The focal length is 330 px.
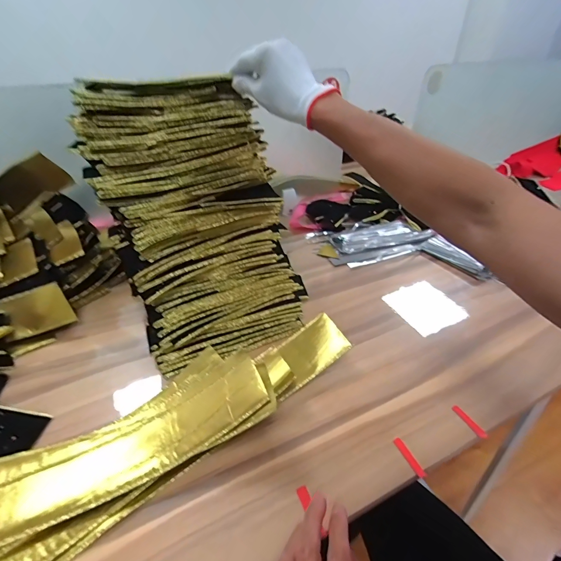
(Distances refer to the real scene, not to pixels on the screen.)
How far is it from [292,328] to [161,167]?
0.937 feet

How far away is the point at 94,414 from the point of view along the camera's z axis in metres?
0.396

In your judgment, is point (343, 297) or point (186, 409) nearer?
point (186, 409)

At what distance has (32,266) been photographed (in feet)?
1.597

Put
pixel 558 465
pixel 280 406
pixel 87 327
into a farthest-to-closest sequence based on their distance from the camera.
pixel 558 465 > pixel 87 327 > pixel 280 406

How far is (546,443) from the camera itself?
3.889 feet

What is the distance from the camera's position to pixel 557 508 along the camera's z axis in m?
1.089

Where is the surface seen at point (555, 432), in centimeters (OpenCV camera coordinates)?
(101.7, 56.3, 118.9)

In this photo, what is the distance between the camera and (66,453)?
0.341m

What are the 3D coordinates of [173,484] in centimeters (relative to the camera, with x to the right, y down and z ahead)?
(-10.7, 20.4, 32.8)

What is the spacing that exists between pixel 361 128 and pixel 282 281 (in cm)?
23.8

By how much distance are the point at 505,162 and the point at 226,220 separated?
3.370ft

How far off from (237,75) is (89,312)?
41.8 centimetres

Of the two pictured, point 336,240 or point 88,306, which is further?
point 336,240

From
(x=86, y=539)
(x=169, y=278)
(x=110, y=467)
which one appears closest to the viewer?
(x=86, y=539)

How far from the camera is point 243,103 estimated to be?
471 millimetres

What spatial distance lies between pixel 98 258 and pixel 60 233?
2.95 inches

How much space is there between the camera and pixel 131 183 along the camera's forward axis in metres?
0.402

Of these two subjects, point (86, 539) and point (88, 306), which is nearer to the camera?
point (86, 539)

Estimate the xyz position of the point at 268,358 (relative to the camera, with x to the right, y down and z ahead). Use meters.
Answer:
(-0.015, 0.098, 0.408)

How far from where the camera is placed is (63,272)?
53.1 centimetres

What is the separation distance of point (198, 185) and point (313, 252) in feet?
0.996

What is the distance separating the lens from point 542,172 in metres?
1.009
